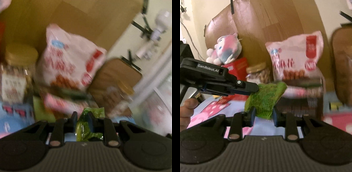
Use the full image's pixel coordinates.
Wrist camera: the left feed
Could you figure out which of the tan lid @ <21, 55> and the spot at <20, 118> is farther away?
The spot at <20, 118>.
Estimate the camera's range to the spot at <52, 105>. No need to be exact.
23 cm.
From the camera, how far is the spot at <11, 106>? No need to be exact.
22 cm.
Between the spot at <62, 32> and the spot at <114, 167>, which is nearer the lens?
The spot at <114, 167>.
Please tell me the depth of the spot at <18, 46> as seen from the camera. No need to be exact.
19 cm.
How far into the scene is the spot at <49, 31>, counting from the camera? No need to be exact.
23 cm.
